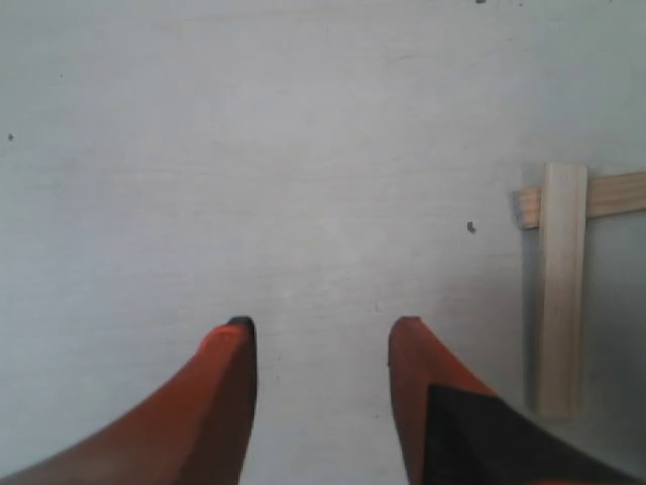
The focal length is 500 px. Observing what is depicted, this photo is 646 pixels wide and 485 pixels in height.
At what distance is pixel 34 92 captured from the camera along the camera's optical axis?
0.700 ft

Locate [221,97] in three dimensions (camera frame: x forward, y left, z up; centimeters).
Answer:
(22.3, 4.5, 5.5)

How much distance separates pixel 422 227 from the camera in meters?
0.225

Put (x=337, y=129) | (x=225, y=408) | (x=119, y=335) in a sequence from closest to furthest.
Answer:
(x=225, y=408) < (x=119, y=335) < (x=337, y=129)

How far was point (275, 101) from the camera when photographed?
225 millimetres

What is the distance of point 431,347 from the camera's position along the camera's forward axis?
10.0cm

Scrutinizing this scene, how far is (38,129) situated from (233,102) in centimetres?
8.2

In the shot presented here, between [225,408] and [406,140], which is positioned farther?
[406,140]

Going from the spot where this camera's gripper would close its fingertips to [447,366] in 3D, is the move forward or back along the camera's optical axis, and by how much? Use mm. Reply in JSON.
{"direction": "back", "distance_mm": 28}

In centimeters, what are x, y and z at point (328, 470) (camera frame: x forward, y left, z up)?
(20.5, -0.3, -10.2)

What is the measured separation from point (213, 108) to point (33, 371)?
129 mm

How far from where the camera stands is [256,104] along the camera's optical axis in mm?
224

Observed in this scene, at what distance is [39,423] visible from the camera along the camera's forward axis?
0.640 feet

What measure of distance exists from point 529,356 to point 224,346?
16.9 cm

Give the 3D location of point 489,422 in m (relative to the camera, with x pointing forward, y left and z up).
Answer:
(0.075, -0.025, -0.030)

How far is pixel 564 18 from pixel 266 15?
147 mm

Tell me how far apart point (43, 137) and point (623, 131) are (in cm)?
26.5

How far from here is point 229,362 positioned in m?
0.092

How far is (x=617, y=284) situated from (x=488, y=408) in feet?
0.613

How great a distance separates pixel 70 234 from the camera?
206mm

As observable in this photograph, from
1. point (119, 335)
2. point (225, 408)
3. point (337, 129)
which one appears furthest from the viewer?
point (337, 129)

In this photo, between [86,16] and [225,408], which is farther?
[86,16]

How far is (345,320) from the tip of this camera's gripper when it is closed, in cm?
9.6

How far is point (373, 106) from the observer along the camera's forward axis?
0.231 m

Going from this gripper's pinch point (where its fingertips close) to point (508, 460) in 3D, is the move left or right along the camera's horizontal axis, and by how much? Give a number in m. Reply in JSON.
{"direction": "right", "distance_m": 0.022}

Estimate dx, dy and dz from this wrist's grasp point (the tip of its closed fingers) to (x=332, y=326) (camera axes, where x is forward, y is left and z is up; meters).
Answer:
(0.094, -0.003, -0.014)

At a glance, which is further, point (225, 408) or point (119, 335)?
point (119, 335)
